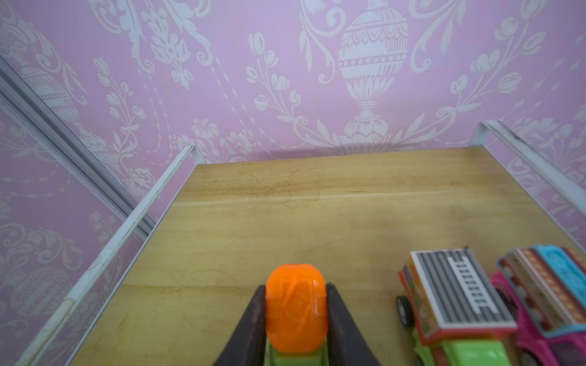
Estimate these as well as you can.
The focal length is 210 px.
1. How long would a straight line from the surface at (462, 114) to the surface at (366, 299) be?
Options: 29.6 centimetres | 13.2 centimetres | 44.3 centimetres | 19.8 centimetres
29.6 centimetres
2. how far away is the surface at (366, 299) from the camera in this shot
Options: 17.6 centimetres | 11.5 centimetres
11.5 centimetres
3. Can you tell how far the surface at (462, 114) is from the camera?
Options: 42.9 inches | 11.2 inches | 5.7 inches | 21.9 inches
11.2 inches
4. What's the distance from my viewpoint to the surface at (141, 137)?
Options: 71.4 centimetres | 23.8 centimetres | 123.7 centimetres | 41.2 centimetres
41.2 centimetres
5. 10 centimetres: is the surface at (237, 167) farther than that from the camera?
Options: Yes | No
Yes
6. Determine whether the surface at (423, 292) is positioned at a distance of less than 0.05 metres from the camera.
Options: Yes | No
No
